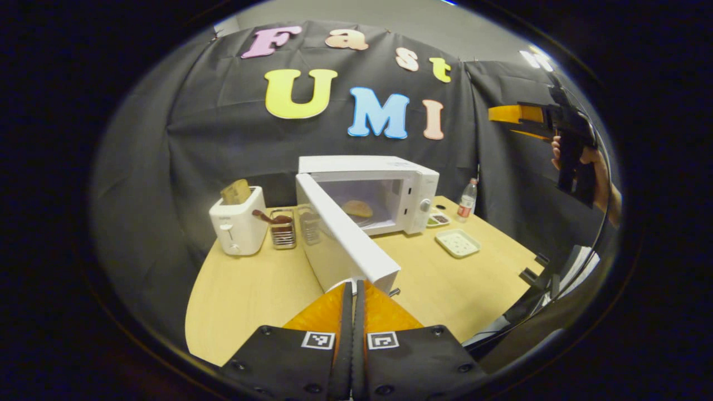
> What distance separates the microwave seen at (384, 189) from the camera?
27.0 inches
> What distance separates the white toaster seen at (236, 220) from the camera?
15.3 inches
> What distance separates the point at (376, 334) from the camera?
2.5 inches
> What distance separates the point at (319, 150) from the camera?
31.3 inches
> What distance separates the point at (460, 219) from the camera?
29.5 inches
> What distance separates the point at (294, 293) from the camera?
14.3 inches
